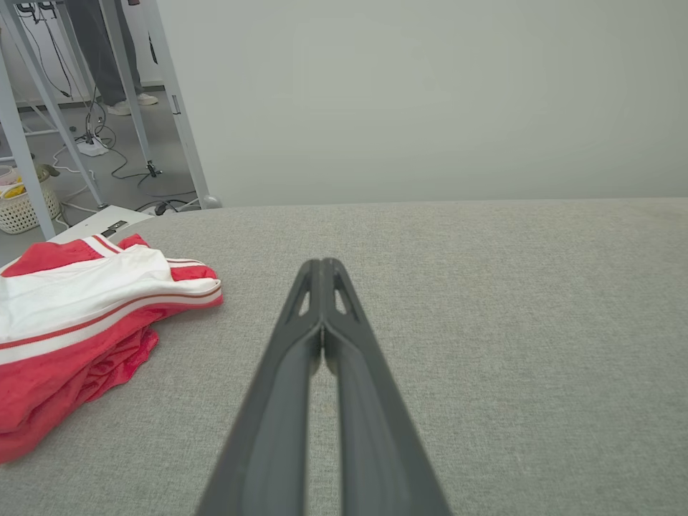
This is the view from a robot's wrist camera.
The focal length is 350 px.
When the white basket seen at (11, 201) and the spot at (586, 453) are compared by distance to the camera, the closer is the spot at (586, 453).
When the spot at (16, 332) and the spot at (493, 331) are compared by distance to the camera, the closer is the spot at (16, 332).
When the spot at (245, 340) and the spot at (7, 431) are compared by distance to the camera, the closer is the spot at (7, 431).
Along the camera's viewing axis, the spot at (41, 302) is 8.3 inches out.
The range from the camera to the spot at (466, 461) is 8.1 inches.
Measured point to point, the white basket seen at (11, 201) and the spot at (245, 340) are 46.4 inches apart.
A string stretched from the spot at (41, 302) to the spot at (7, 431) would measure 3.1 inches.
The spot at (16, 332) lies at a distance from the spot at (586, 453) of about 13.6 inches.
